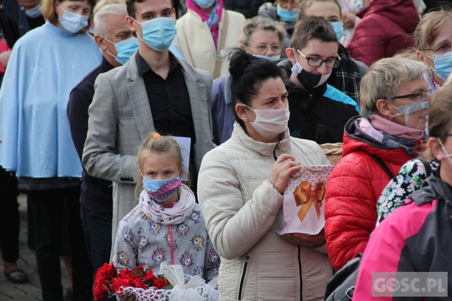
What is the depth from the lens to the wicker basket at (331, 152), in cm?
856.2
